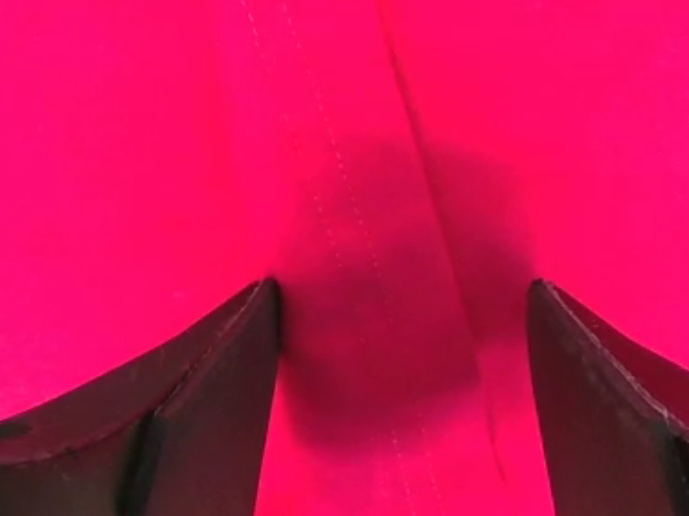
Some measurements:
Relative to the end effector, the red cloth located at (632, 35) falls on the right.
The forward distance from the fingertips along the gripper's axis to the red cloth is 0.031 metres.
